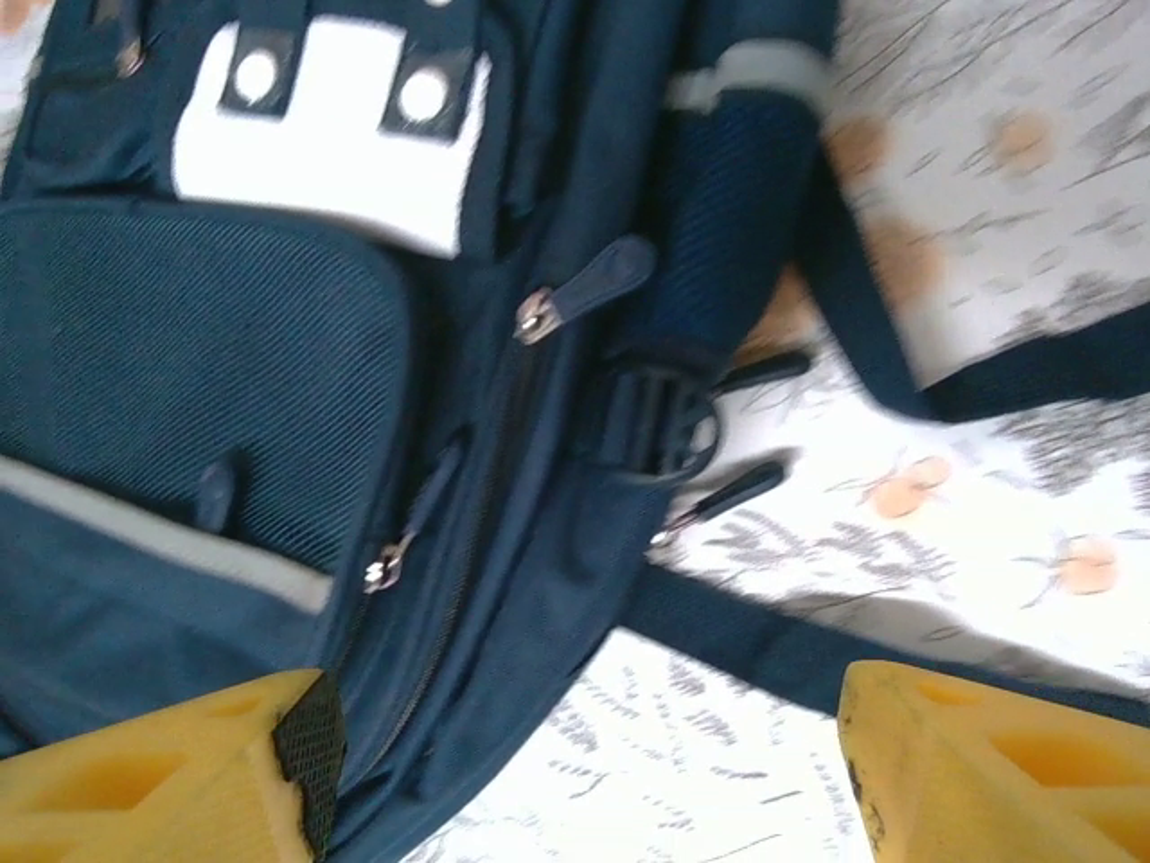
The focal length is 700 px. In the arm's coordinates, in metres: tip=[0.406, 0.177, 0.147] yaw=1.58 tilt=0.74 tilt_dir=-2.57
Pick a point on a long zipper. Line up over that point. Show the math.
Long zipper: pixel (620, 268)
Going straight down, the gripper lands at: (776, 613)
Gap right in the image ≈ -0.019 m
Gap up in the image ≈ 0.086 m
Image right, in the arm's axes = (cos(yaw), sin(yaw)) = (cos(1.58), sin(1.58)) = (-0.009, 1.000)
Image up, in the arm's axes = (-sin(yaw), cos(yaw)) = (-1.000, -0.009)
Move = gap right * image right + gap up * image up = -0.019 * (-0.009, 1.000) + 0.086 * (-1.000, -0.009) = (-0.086, -0.020) m
New position = tip + move = (0.406, 0.177) + (-0.086, -0.020) = (0.320, 0.157) m
Length of the move = sqrt((-0.086)^2 + (-0.020)^2) = 0.088 m
Lined up already (within 0.02 m)? 0.088 >= 0.02, so no
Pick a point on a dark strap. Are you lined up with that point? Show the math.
Dark strap: pixel (793, 657)
Going straight down, the gripper lands at: (776, 613)
Gap right in the image ≈ 0.004 m
Gap up in the image ≈ -0.013 m
Image right, in the arm's axes = (cos(yaw), sin(yaw)) = (cos(1.58), sin(1.58)) = (-0.009, 1.000)
Image up, in the arm's axes = (-sin(yaw), cos(yaw)) = (-1.000, -0.009)
Move = gap right * image right + gap up * image up = 0.004 * (-0.009, 1.000) + (-0.013) * (-1.000, -0.009) = (0.013, 0.004) m
New position = tip + move = (0.406, 0.177) + (0.013, 0.004) = (0.419, 0.181) m
Length of the move = sqrt(0.013^2 + 0.004^2) = 0.014 m
Lined up (within 0.02 m)? 0.014 < 0.02, so yes
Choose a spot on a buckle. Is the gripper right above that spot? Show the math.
Buckle: pixel (653, 412)
Going straight down, the gripper lands at: (776, 613)
Gap right in the image ≈ -0.019 m
Gap up in the image ≈ 0.054 m
Image right, in the arm's axes = (cos(yaw), sin(yaw)) = (cos(1.58), sin(1.58)) = (-0.009, 1.000)
Image up, in the arm's axes = (-sin(yaw), cos(yaw)) = (-1.000, -0.009)
Move = gap right * image right + gap up * image up = -0.019 * (-0.009, 1.000) + 0.054 * (-1.000, -0.009) = (-0.054, -0.019) m
New position = tip + move = (0.406, 0.177) + (-0.054, -0.019) = (0.352, 0.158) m
Length of the move = sqrt((-0.054)^2 + (-0.019)^2) = 0.057 m
Lined up (within 0.02 m)? 0.057 >= 0.02, so no
